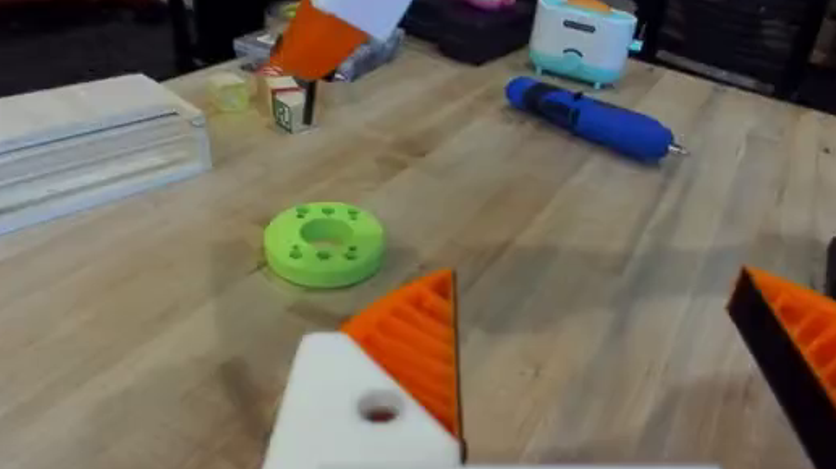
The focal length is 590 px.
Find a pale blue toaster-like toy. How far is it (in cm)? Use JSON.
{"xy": [584, 31], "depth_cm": 76.7}
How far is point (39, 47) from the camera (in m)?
2.83
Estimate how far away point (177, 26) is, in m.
2.64
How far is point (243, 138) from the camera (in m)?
0.58
